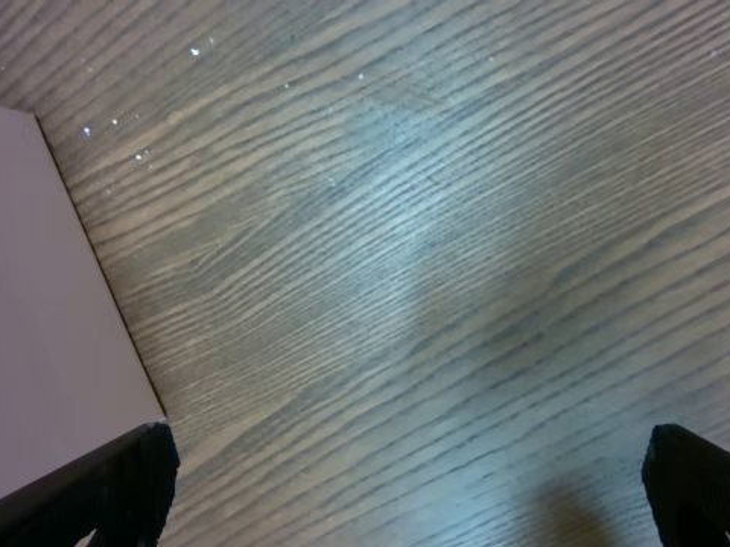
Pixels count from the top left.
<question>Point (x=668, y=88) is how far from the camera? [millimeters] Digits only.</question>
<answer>218</answer>
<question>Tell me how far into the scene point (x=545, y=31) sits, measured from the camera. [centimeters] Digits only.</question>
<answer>23</answer>
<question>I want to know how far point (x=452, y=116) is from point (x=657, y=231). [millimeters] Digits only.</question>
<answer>114</answer>
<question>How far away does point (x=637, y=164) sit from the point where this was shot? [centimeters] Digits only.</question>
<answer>22</answer>
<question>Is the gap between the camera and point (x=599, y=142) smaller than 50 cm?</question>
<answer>Yes.</answer>
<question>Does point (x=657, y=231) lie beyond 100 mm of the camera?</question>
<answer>Yes.</answer>
